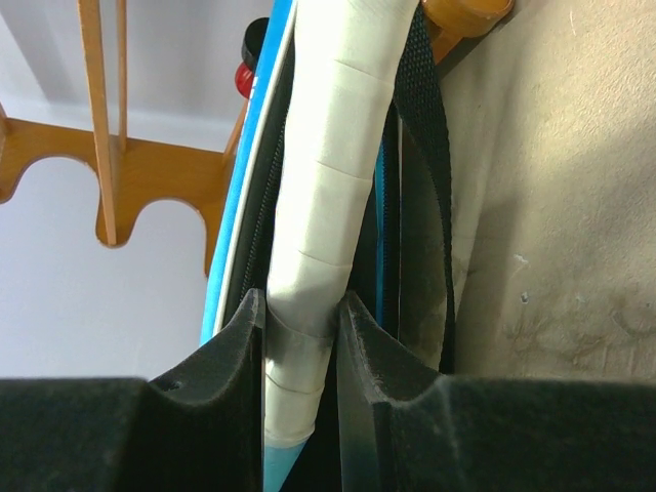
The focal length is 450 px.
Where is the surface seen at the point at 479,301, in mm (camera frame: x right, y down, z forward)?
(57, 21, 169)

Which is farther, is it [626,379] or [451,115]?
[451,115]

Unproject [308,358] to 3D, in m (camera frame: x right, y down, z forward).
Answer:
(-0.006, 0.033, 0.130)

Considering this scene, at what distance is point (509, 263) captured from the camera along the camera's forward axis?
15.8 cm

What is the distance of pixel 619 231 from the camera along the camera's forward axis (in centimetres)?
12.3

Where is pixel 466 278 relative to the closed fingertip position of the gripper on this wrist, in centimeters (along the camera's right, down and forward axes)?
(6.2, -0.5, 2.8)

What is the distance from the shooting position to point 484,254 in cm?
17.0

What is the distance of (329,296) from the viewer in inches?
4.85

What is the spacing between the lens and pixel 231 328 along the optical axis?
10.5 cm

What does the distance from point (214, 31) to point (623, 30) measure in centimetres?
39.9

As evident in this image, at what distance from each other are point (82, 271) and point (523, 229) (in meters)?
0.547

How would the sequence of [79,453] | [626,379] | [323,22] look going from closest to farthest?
[79,453], [323,22], [626,379]

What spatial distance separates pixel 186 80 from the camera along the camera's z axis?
1.688 ft

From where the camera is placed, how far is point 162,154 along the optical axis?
588 mm

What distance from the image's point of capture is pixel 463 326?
17.6cm

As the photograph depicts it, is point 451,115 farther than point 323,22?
Yes

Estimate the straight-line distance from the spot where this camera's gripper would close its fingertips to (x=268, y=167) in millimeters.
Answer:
45

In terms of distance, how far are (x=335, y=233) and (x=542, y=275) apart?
0.242 ft

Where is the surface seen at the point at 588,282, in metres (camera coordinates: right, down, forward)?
(0.075, 0.010, 0.130)

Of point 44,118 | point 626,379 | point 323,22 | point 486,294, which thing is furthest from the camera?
point 44,118

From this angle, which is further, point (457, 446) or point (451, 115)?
point (451, 115)

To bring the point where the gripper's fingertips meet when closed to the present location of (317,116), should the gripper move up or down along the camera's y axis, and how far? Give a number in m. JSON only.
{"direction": "up", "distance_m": 0.048}

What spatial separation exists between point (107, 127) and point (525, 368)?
11.35 inches

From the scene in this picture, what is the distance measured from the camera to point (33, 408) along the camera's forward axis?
0.032m

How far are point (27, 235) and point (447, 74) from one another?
1.786 ft

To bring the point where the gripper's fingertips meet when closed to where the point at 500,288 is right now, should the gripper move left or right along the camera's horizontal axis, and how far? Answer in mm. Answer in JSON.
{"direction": "right", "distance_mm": 69}

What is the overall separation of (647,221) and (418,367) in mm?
78
